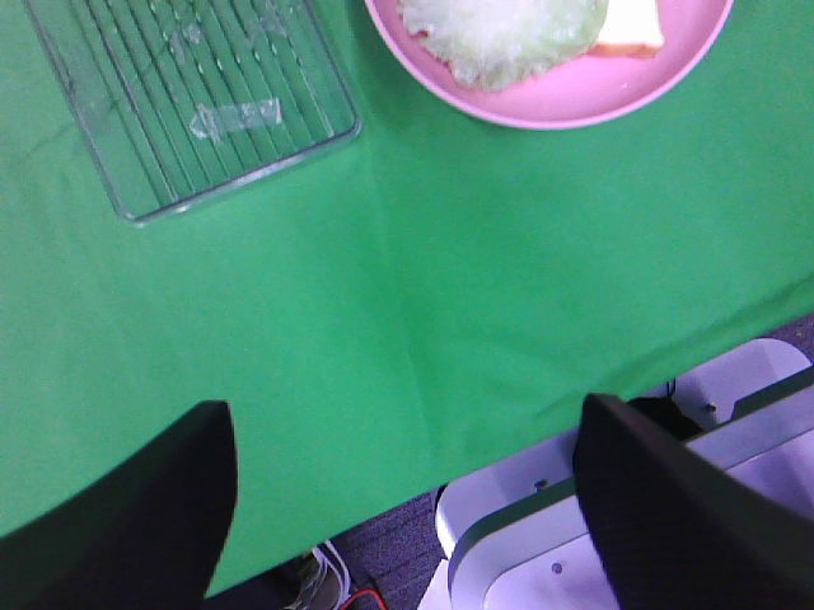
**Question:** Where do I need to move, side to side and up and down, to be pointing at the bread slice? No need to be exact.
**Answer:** Right 13 cm; up 8 cm.

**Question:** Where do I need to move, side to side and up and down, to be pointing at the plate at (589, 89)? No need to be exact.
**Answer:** Right 11 cm; up 4 cm.

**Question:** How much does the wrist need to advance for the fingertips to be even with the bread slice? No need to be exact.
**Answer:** 28 cm.

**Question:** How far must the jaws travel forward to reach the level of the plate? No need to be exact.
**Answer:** 28 cm.

